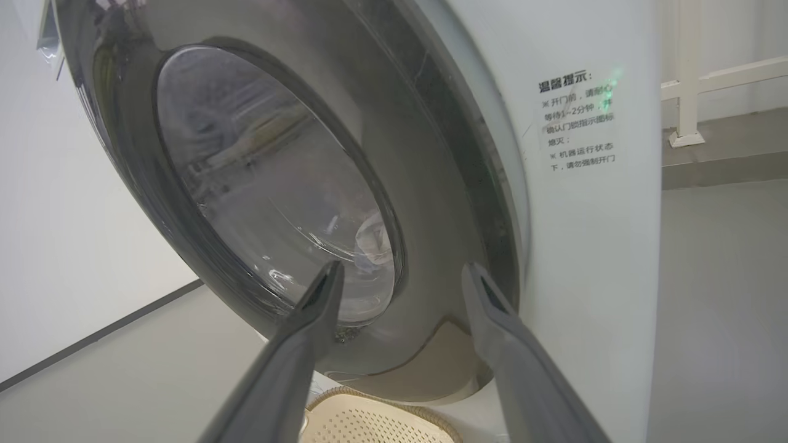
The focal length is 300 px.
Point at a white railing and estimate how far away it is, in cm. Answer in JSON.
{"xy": [682, 88], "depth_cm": 63.4}
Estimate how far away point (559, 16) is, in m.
0.106
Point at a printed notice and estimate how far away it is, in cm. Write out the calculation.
Pixel: (575, 114)
Edge pixels: (576, 71), (580, 169)
Span in the image = sqrt((580 - 576)**2 + (169 - 71)**2) = 98 px
Real span ~ 4.0 cm
Distance = focal length * real span / span in the image = 300 * 4.0 / 98 = 12.2 cm
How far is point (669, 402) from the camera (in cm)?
38.3
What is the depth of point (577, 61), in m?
0.110
